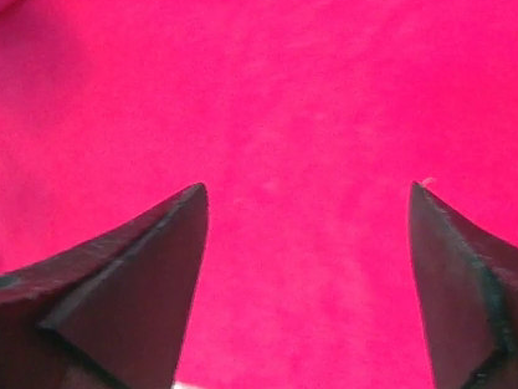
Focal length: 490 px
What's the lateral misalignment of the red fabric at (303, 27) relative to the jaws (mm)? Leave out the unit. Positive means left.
6
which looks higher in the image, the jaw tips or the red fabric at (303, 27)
the red fabric at (303, 27)
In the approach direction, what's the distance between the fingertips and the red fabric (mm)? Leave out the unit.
138
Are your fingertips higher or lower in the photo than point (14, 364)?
higher
